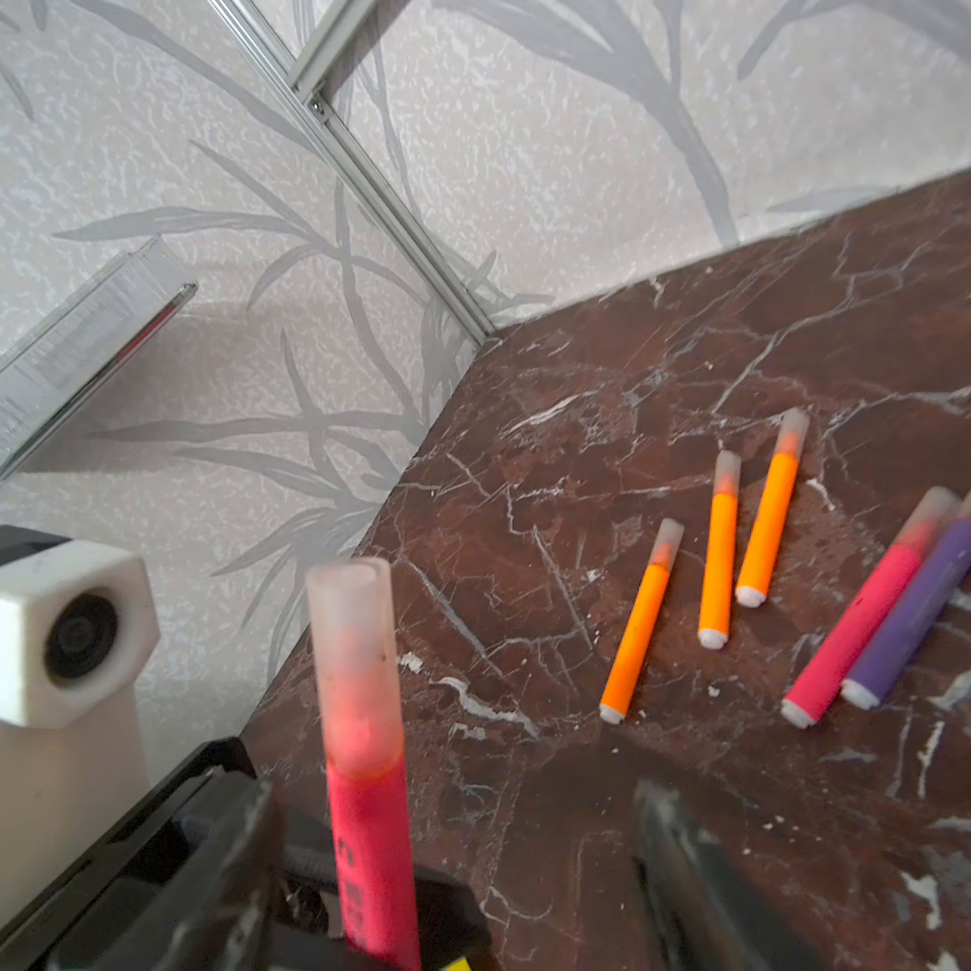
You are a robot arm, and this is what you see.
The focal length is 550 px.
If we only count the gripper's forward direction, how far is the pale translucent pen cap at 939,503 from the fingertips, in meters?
0.176m forward.
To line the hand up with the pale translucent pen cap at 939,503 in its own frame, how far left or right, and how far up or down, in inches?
To center the pale translucent pen cap at 939,503 on the tool axis, the gripper moves 9.7in to the right and 1.6in down.
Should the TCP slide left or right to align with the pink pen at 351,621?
Left!
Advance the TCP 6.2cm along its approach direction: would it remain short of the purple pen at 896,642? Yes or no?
yes
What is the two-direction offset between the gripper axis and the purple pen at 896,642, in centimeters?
To line the gripper up with the purple pen at 896,642 in its own frame, it should move 20.6cm to the right and 8.3cm down.
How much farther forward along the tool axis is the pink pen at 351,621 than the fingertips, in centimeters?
It's 1.8cm.
